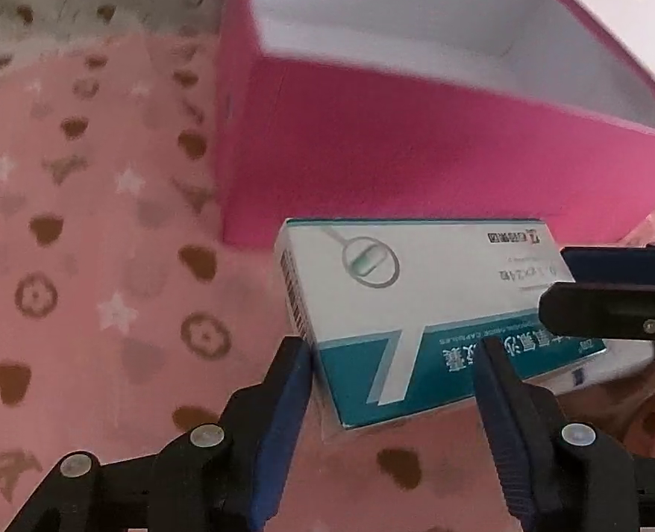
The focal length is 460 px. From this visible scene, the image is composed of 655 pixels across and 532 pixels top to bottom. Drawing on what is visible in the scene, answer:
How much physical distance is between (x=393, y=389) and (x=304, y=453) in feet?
0.223

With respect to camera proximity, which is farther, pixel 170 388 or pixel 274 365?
pixel 170 388

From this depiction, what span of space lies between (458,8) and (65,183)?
35.6 centimetres

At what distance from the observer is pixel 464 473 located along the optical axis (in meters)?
0.176

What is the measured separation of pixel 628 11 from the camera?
0.398 metres

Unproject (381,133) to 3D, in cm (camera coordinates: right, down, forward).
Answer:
(2.0, -5.0, 17.0)

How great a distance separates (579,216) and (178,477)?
0.874 feet

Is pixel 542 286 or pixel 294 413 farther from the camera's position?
pixel 542 286

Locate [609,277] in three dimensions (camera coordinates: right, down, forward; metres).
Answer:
(0.121, 0.007, 0.171)

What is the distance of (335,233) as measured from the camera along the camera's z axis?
14.4 centimetres

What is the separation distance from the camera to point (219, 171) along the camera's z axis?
8.75 inches

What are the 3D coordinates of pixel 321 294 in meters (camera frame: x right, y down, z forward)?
(-0.002, 0.008, 0.131)

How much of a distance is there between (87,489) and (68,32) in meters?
0.364

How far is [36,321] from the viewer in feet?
0.547

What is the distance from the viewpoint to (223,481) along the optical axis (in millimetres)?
75

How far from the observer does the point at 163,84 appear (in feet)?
0.908

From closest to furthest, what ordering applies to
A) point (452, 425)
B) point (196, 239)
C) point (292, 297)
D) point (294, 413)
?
point (294, 413), point (292, 297), point (452, 425), point (196, 239)

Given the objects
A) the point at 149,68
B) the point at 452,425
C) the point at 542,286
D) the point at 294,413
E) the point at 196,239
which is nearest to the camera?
the point at 294,413

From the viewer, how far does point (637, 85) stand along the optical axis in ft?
0.893

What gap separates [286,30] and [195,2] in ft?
0.268

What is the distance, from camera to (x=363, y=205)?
20.8 cm

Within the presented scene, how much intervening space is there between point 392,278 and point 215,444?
0.258 ft

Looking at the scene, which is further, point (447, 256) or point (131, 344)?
point (131, 344)
